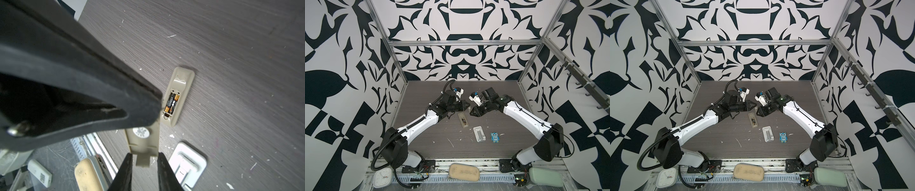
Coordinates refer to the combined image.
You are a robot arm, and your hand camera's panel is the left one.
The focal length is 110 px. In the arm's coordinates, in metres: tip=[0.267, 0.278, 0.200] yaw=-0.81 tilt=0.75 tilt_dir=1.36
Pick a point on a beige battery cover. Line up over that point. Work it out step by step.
Beige battery cover: at (143, 143)
Where the gripper would land: (144, 157)
Gap right in the picture ≈ 0.005 m
Gap up in the picture ≈ 0.014 m
Picture right, in the arm's axes = (cos(yaw), sin(yaw)) = (cos(-0.81), sin(-0.81)) = (0.689, -0.724)
Picture up, in the arm's axes = (-sin(yaw), cos(yaw)) = (0.724, 0.689)
Move = gap right × picture right + gap up × picture up = 0.005 × (0.689, -0.724) + 0.014 × (0.724, 0.689) = (0.014, 0.006) m
Target = tip + move = (0.267, 0.278) + (0.014, 0.006) = (0.281, 0.284) m
Length of the move = √(0.014² + 0.006²) = 0.015 m
Lined up already (within 0.02 m)? 0.015 < 0.02, so yes
